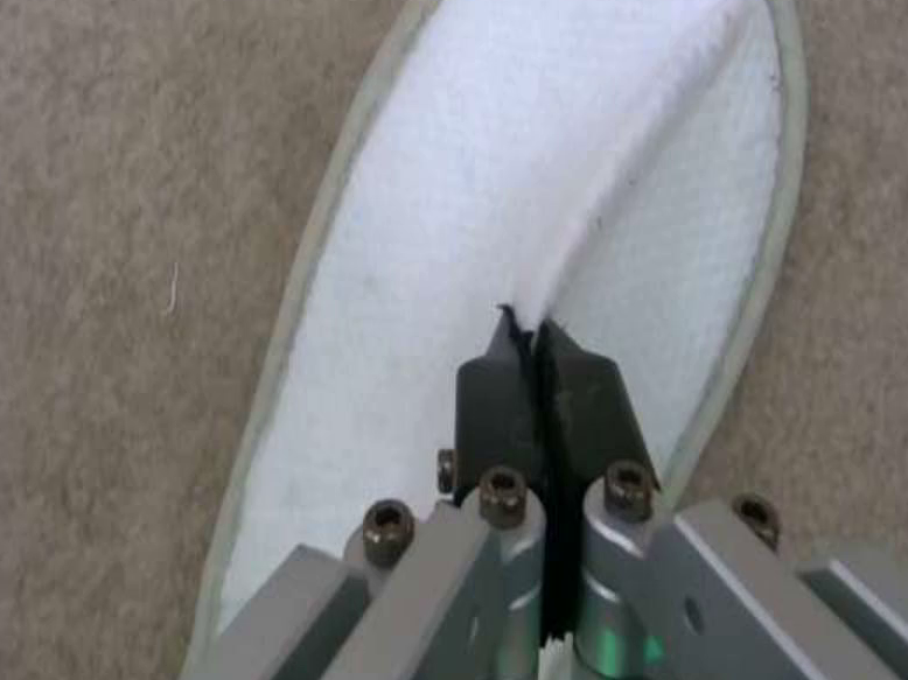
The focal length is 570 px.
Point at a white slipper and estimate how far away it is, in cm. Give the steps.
Pixel: (570, 146)
Opposite edges: (299, 245), (738, 373)
Size in the image = √((738 − 299)² + (373 − 245)²) = 457 px
Actual size ≈ 14.1 cm
Depth = focal length × actual size ÷ size in the image = 570 × 14.1 ÷ 457 = 17.6 cm
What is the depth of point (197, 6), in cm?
22.0
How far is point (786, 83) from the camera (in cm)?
15.8
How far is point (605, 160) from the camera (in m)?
0.153
